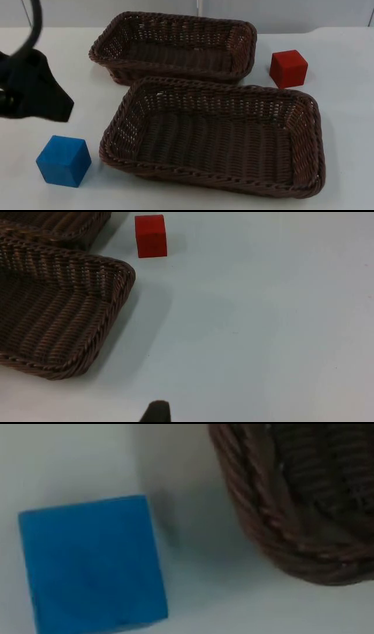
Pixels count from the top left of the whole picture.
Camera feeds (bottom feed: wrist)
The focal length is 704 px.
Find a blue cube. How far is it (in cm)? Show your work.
Pixel: (93, 567)
Edge pixels: (28, 579), (159, 559)
Size in pixels = sqrt((159 - 28)^2 + (579 - 559)^2) = 133 px
Real size ≈ 4.8 cm
Depth = focal length * real size / size in pixels = 704 * 4.8 / 133 = 25.4 cm
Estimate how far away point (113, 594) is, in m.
0.26
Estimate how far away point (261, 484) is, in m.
0.26
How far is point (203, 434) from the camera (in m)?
0.33
